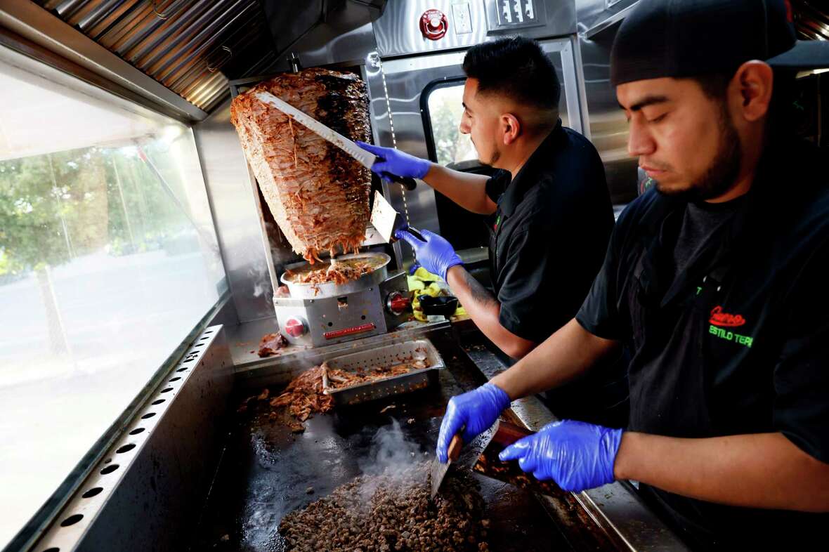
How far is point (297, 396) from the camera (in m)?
2.559
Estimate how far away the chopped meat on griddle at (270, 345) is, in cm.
297.6
